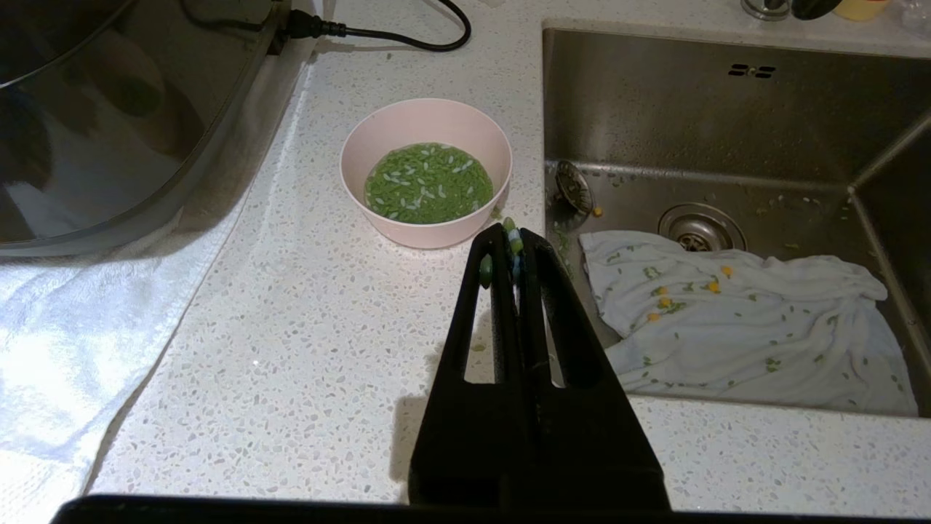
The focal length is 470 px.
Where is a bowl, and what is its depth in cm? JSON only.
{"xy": [428, 175], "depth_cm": 37.0}
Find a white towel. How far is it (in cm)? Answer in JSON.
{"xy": [73, 328], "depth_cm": 30.1}
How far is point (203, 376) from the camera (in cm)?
29.5
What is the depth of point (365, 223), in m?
0.358
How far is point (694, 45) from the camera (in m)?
0.520
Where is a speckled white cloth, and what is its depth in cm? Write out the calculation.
Pixel: (741, 321)
Endpoints: (598, 309), (894, 334)
Apparent span = sqrt((894 - 598)^2 + (334 - 309)^2) = 297 px
True span ≈ 35.9 cm
Depth = focal length * true span / apparent span = 470 * 35.9 / 297 = 56.8 cm
